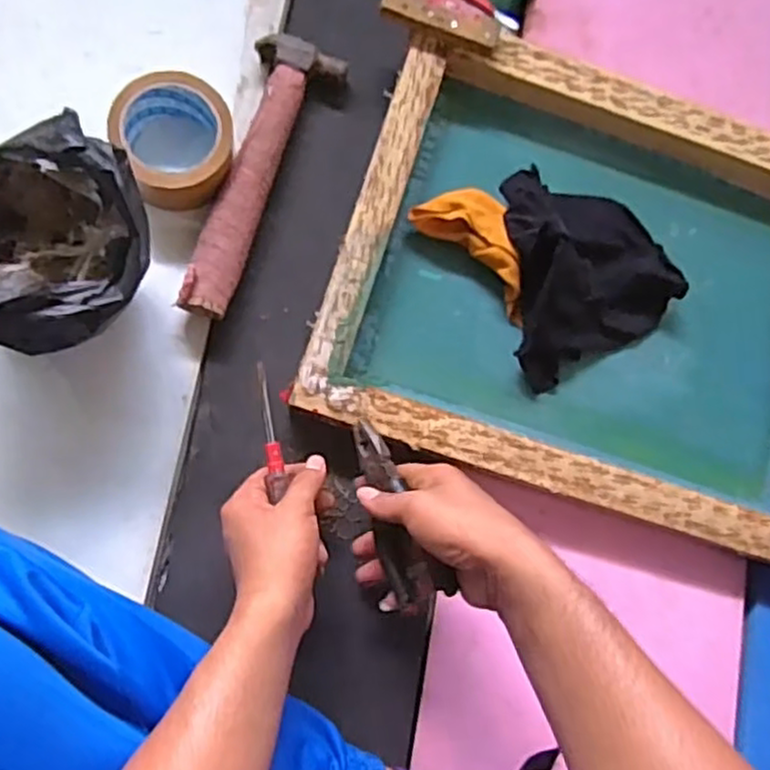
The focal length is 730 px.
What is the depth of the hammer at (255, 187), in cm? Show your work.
Edge pixels: (312, 44), (177, 305)
Actual span across the line of sight: about 25.2 cm
Span in the image = sqrt((312 - 177)^2 + (305 - 44)^2) = 294 px
Depth = focal length * actual span / span in the image = 730 * 25.2 / 294 = 62.6 cm
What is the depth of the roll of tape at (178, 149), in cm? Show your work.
Edge pixels: (170, 71), (170, 210)
Actual span across the line of sight: about 11.7 cm
Span in the image = 210 - 71 = 139 px
Depth = focal length * actual span / span in the image = 730 * 11.7 / 139 = 61.4 cm
